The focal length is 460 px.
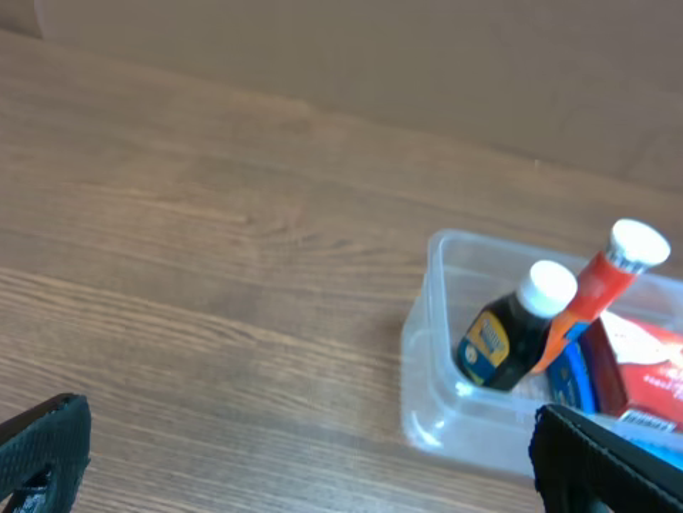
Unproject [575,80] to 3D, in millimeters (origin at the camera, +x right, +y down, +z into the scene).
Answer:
(279, -210, 571)

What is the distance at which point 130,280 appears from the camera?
365 mm

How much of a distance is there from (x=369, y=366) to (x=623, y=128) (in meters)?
0.487

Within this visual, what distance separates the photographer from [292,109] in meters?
0.609

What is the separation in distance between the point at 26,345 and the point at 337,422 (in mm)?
225

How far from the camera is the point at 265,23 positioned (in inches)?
21.96

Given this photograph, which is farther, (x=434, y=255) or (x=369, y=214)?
(x=369, y=214)

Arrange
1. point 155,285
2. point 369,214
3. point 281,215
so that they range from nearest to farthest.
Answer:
point 155,285 < point 281,215 < point 369,214

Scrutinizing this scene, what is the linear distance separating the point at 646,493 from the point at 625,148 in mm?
675

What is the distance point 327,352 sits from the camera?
0.362 metres

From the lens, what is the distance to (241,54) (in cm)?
58.8

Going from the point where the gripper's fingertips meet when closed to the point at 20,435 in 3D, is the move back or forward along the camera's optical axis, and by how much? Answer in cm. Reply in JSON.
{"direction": "back", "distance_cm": 2.5}

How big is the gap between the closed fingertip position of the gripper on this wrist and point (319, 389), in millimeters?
252

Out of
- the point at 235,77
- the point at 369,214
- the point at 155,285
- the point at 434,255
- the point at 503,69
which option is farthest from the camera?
the point at 235,77

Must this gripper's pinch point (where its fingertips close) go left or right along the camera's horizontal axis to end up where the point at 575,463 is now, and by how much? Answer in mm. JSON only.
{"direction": "right", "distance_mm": 48}

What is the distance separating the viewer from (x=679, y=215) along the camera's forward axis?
62.7 cm

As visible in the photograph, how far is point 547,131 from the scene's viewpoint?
62.4cm

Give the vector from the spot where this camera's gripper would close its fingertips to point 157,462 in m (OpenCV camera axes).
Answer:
(-0.107, 0.094, 0.183)

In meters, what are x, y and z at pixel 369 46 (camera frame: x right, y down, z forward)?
(0.033, -0.256, 0.566)

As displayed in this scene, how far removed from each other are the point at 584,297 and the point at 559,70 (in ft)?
1.164

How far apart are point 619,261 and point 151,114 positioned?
0.491 metres

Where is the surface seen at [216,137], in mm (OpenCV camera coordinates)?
(-145, -138, 527)

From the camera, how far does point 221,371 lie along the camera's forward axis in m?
0.330

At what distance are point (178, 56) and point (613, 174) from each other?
24.17 inches

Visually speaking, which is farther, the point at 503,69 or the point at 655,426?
the point at 503,69

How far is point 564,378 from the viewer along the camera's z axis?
369 millimetres

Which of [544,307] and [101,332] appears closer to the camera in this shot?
[544,307]
